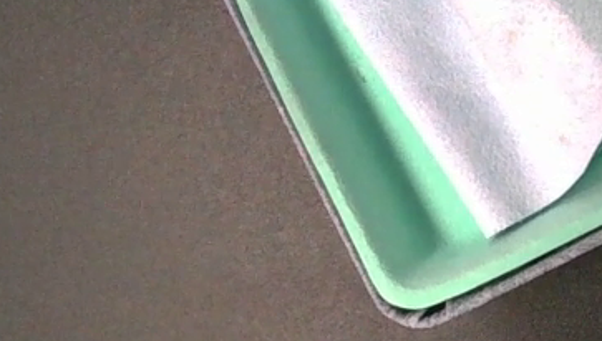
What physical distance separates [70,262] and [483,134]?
0.099 meters

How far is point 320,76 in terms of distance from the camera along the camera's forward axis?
0.424 feet

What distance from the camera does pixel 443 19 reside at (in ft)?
0.390

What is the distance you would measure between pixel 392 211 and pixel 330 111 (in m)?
0.020

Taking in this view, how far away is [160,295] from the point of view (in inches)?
6.20

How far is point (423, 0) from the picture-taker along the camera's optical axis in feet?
0.396

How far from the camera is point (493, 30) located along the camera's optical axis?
4.16 inches

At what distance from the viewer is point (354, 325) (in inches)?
5.41

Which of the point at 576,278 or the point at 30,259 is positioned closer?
the point at 576,278

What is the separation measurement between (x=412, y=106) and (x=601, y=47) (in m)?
0.035

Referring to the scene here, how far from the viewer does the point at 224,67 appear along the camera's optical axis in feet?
0.492

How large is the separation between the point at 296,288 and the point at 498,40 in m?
0.064

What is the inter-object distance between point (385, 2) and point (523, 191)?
1.58 inches

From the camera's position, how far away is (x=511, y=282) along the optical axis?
10.5cm

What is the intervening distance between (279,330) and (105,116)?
0.060 meters

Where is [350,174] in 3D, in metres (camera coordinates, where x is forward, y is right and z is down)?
(0.121, 0.009, 0.001)

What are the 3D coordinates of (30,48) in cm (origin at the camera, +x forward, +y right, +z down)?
(17.3, -5.9, -2.7)

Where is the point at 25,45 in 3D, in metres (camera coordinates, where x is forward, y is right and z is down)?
(0.173, -0.060, -0.028)

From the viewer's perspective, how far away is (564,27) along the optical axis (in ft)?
0.320

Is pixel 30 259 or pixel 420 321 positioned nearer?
pixel 420 321

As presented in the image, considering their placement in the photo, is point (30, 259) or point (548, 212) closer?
point (548, 212)
